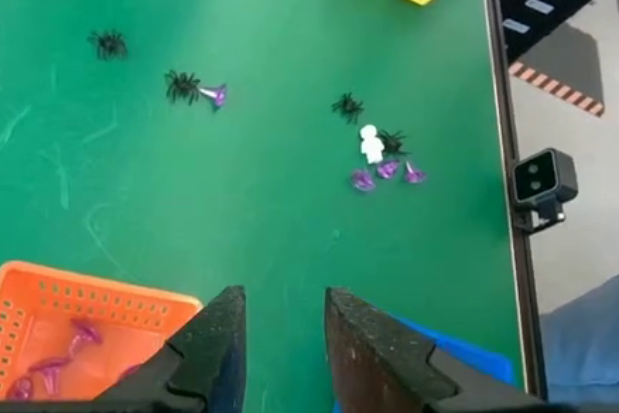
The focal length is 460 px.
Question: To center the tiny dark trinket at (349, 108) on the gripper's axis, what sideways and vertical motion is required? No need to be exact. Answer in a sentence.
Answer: Adjust 9 centimetres right and 1 centimetre up.

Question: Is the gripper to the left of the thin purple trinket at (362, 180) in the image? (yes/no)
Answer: Yes.

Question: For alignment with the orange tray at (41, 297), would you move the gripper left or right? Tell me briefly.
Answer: Left, judging by the image.

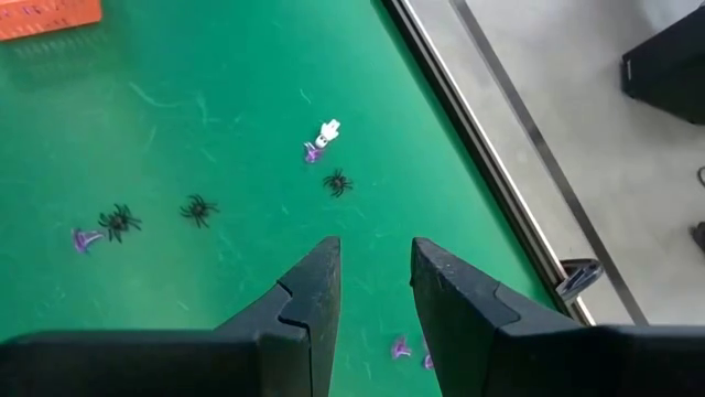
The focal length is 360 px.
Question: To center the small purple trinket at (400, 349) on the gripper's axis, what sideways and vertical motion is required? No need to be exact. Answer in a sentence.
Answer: Adjust 4 centimetres right and 22 centimetres down.

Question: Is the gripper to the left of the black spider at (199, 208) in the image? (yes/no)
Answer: No.

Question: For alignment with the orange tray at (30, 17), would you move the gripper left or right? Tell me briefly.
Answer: Left, judging by the image.

